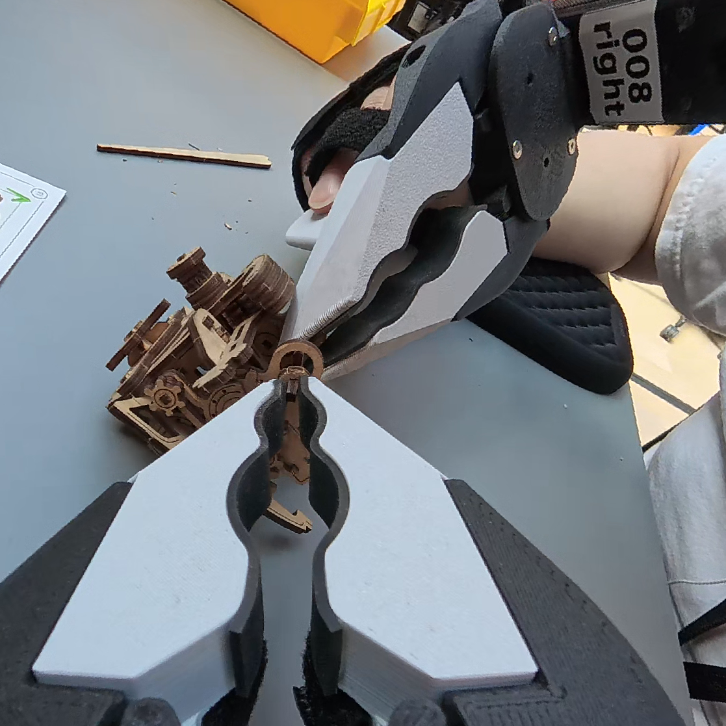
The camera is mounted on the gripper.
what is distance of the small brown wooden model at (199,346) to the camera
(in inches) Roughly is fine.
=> 6 in
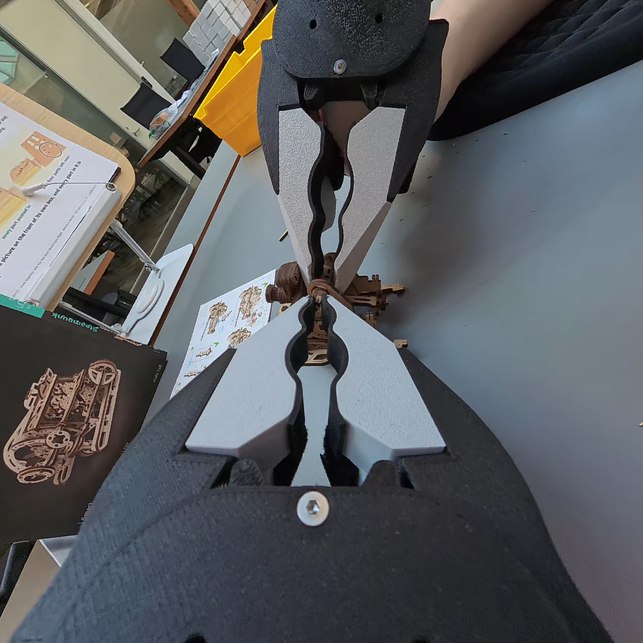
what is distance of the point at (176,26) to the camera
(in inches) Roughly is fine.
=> 173 in
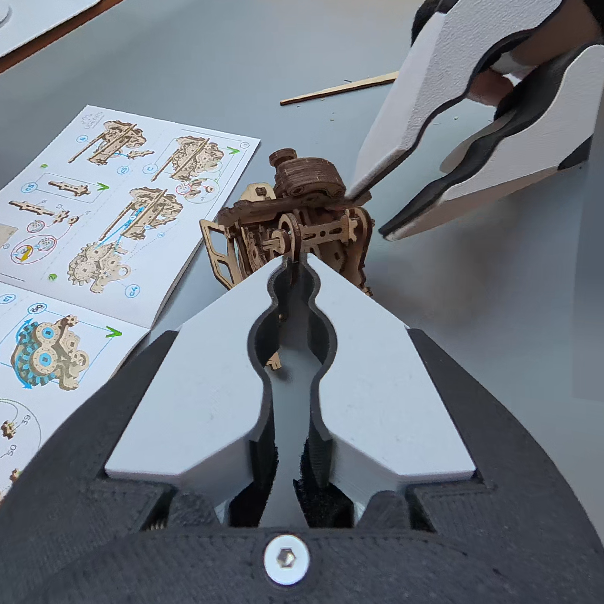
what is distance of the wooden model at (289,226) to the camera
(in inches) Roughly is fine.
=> 6 in
